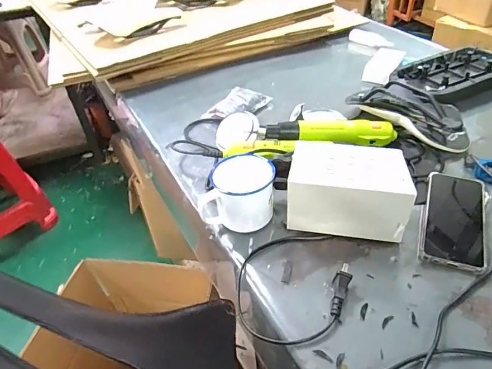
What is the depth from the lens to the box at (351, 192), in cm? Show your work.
Edges: (286, 192), (416, 192)
Real size parallel to the image plane ≈ 18.1 cm
Size in the image = 416 - 286 = 130 px
Focal length ≈ 370 px
Depth = focal length · real size / size in the image = 370 · 18.1 / 130 = 51.5 cm
